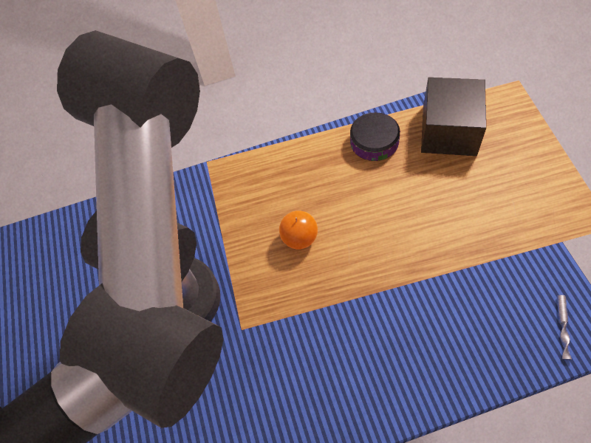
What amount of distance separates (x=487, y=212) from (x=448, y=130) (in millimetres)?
146

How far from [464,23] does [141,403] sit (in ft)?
7.265

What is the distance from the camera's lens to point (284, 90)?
214.0 cm

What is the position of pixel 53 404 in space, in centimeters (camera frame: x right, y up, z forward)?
(-19.9, -15.0, 43.7)

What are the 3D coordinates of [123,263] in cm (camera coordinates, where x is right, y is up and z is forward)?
(-14.7, -3.6, 45.6)

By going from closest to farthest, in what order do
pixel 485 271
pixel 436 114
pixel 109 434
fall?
1. pixel 109 434
2. pixel 485 271
3. pixel 436 114

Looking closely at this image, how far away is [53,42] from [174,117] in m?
2.231

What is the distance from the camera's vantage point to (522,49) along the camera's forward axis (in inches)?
83.77

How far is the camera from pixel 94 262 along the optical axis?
0.646 meters

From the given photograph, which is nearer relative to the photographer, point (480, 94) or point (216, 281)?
point (216, 281)

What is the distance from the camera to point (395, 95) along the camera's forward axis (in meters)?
2.072

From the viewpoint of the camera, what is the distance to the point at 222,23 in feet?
7.774

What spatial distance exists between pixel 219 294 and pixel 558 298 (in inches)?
19.46

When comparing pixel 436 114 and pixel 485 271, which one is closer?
pixel 485 271

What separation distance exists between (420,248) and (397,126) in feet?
0.719

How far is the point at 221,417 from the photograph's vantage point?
2.407ft

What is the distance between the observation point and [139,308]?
445 mm

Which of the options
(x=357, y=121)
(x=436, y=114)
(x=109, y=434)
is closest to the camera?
(x=109, y=434)

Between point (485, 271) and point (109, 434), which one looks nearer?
point (109, 434)

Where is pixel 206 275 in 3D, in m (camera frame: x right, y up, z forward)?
(-0.134, -0.081, 0.804)

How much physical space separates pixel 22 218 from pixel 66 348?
1.719 metres

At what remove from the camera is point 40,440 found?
0.436 meters

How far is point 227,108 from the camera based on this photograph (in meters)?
2.120
